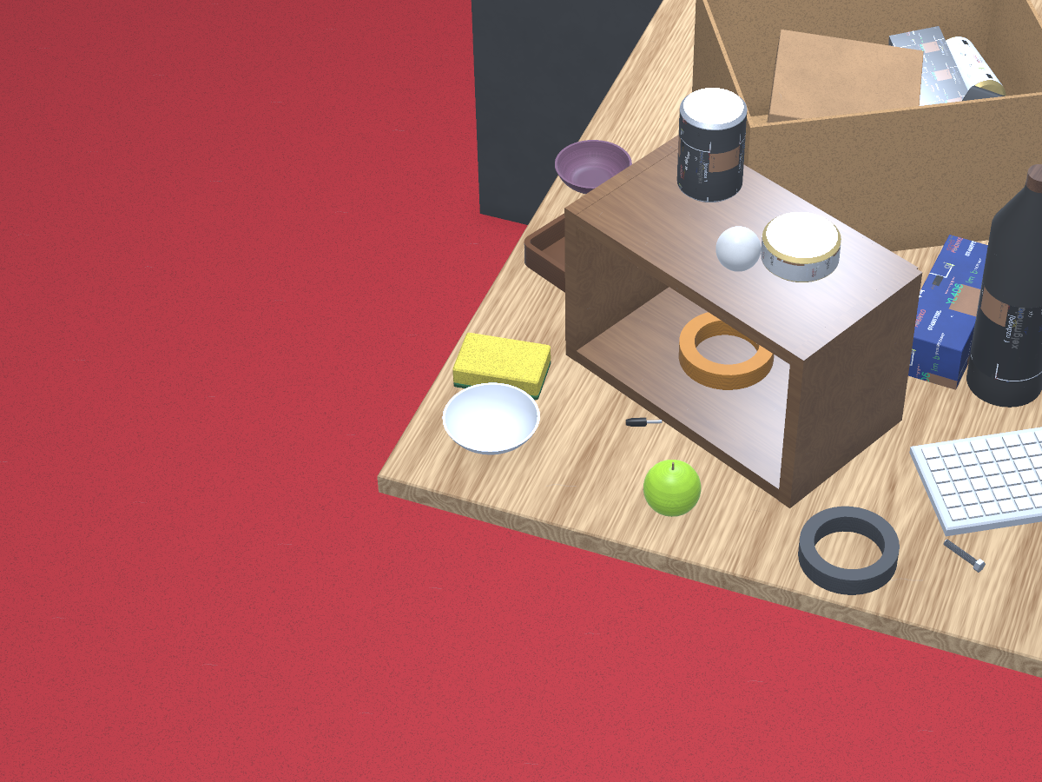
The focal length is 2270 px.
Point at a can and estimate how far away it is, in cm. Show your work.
Position in the image: (801, 247)
Endpoints: (761, 247), (840, 247)
Apparent span = 840 − 761 = 79 px
True span ≈ 8.3 cm
Depth = focal length × true span ÷ apparent span = 2270 × 8.3 ÷ 79 = 238.5 cm
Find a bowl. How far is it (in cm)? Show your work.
Position in the image: (491, 418)
Endpoints: (443, 423), (540, 414)
Apparent span = √((540 − 443)² + (423 − 414)²) = 97 px
True span ≈ 11.1 cm
Depth = focal length × true span ÷ apparent span = 2270 × 11.1 ÷ 97 = 259.8 cm
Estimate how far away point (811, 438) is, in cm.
247.0
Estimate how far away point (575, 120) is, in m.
4.050
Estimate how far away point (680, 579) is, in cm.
363.8
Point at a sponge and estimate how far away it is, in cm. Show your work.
Position in the image: (502, 363)
Endpoints: (457, 358), (547, 373)
Apparent span = √((547 − 457)² + (373 − 358)²) = 91 px
True span ≈ 10.8 cm
Depth = focal length × true span ÷ apparent span = 2270 × 10.8 ÷ 91 = 269.4 cm
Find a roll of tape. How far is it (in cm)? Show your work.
Position in the image: (717, 371)
Endpoints: (681, 333), (757, 382)
Apparent span = √((757 − 681)² + (382 − 333)²) = 90 px
True span ≈ 10.9 cm
Depth = focal length × true span ÷ apparent span = 2270 × 10.9 ÷ 90 = 274.9 cm
